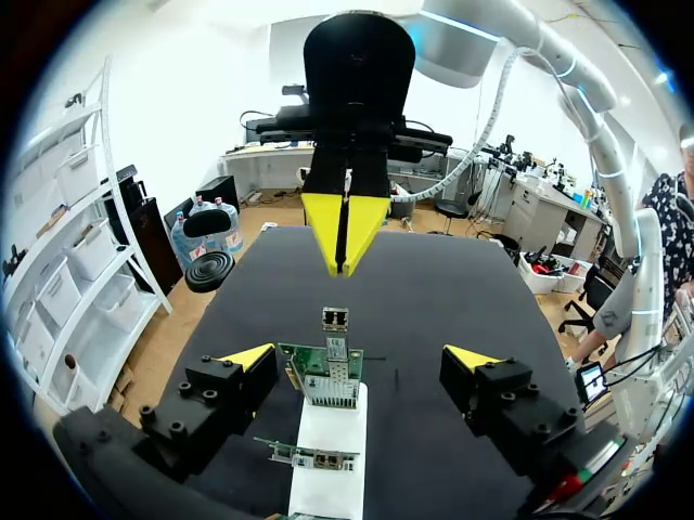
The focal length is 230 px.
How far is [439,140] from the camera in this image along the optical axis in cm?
13.8

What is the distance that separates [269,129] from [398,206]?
7.334ft

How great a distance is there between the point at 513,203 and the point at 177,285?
2964 millimetres

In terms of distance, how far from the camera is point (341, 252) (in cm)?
11.1

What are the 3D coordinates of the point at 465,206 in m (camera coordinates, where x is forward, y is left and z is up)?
(1.878, -0.990, 0.536)

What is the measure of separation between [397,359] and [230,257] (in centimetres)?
113.0

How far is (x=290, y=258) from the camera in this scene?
1.625 feet

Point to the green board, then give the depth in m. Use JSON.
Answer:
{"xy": [304, 369], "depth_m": 0.180}

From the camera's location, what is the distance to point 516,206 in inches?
62.87

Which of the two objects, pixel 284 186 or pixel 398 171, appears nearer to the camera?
pixel 398 171

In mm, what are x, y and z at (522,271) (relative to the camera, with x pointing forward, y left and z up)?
(1490, -1322, -53)

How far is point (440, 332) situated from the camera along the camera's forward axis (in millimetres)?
351

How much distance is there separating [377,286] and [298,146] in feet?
7.499

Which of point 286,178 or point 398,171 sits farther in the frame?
point 286,178

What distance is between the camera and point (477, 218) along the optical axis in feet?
8.306

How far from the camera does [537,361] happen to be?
0.926 ft

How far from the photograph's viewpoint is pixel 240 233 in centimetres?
180.7

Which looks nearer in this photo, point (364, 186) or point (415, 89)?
point (364, 186)
